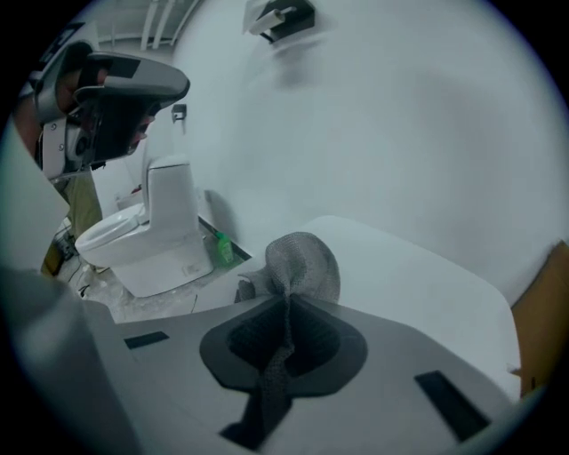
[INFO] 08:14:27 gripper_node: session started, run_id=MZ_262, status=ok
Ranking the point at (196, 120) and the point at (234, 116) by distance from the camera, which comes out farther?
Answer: point at (196, 120)
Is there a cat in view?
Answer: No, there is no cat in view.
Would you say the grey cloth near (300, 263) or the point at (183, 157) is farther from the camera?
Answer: point at (183, 157)
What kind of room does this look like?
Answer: a bathroom or restroom
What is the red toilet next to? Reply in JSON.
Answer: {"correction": "the toilet is white, not red", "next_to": "a wall"}
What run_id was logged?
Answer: MZ_262
